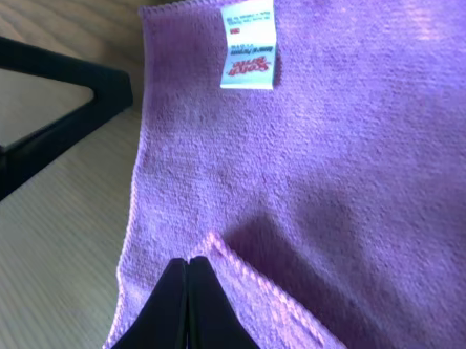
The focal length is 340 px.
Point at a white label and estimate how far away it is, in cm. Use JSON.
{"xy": [248, 40], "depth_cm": 13.8}
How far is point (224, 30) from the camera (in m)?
0.143
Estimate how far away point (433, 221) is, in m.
0.098
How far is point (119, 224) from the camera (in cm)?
17.6
